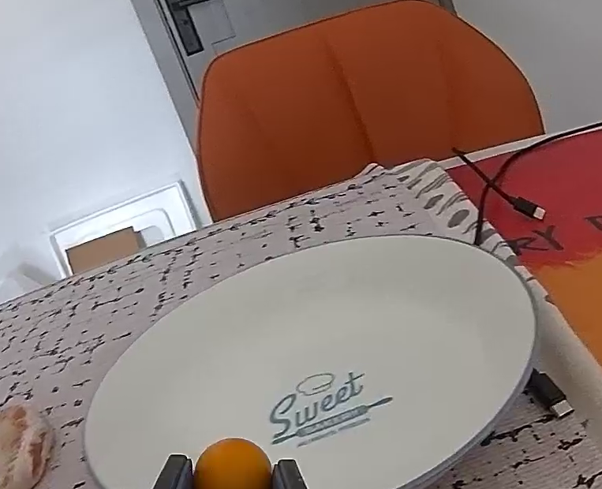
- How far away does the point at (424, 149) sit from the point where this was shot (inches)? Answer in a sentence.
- The camera sees the point at (424, 149) at a depth of 32.1 in.
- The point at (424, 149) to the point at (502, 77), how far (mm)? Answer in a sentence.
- The segment joining the point at (424, 149) and the point at (502, 77) has a length of 154 mm.
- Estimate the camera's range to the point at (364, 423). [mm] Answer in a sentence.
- Seen from the camera, the point at (364, 423) lies at a depth of 241 mm.
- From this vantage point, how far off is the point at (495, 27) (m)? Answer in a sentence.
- The range from the camera to the point at (495, 27) is 1.415 m.
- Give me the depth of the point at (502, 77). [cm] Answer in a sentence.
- Seen from the camera, the point at (502, 77) lies at a depth of 75.5 cm.
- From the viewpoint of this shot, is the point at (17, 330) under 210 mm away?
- Nope.
